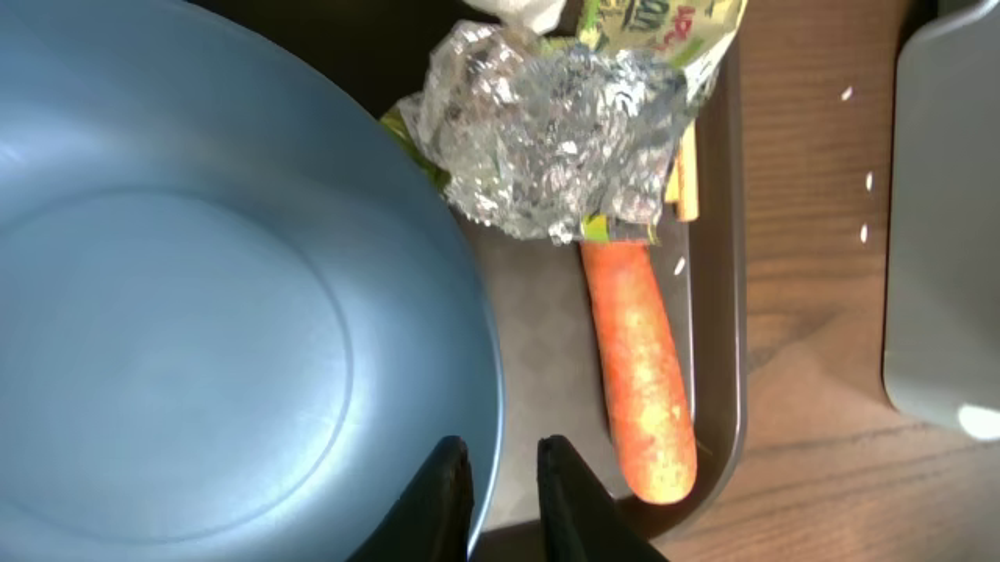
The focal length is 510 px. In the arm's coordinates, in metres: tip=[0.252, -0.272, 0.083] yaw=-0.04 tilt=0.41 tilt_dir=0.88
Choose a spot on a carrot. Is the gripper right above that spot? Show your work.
Carrot: pixel (644, 383)
Where the gripper would land: (453, 376)
Gap right in the image ≈ 0.066 m
Gap up in the image ≈ -0.009 m
Image right, in the arm's axes = (cos(yaw), sin(yaw)) = (cos(-0.04), sin(-0.04)) = (0.999, -0.040)
Image up, in the arm's axes = (-sin(yaw), cos(yaw)) = (0.040, 0.999)
Move = gap right * image right + gap up * image up = 0.066 * (0.999, -0.040) + (-0.009) * (0.040, 0.999) = (0.066, -0.012) m
Goal = tip + move = (0.252, -0.272) + (0.066, -0.012) = (0.318, -0.284) m
Length of the move = sqrt(0.066^2 + (-0.012)^2) = 0.067 m
Lined up (within 0.02 m)? 0.067 >= 0.02, so no
